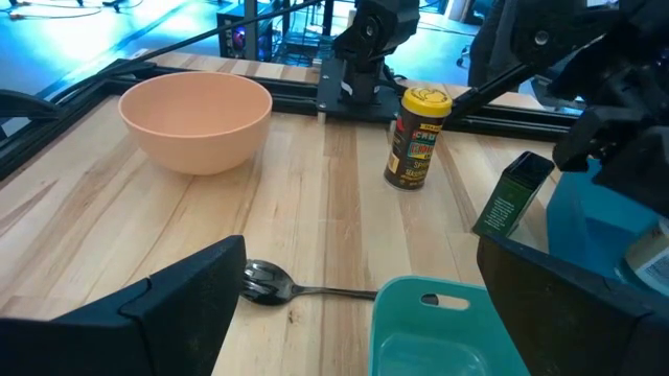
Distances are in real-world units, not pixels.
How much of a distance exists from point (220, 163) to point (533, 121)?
0.49 m

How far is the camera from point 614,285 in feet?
0.23

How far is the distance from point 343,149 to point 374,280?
8.02 inches

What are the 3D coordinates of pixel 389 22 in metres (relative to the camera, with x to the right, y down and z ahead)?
(0.063, -0.202, 0.402)

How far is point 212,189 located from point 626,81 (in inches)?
15.58

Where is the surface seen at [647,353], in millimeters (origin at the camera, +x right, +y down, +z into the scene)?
(52, 27, 56)

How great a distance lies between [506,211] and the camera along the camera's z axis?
314mm

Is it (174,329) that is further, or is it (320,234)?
(320,234)

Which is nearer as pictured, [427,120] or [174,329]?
[174,329]

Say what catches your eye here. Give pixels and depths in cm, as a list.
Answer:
- green carton [510, 196]: 30.5 cm

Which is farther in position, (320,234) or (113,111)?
(113,111)

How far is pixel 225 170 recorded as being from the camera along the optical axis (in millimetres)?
357

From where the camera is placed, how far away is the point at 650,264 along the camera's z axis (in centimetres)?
26.0

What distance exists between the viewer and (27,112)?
0.38 meters

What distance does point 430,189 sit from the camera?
0.40 meters

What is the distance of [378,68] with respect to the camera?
0.47 meters

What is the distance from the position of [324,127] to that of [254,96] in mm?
124

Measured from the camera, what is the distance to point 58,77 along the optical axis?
2.35 metres
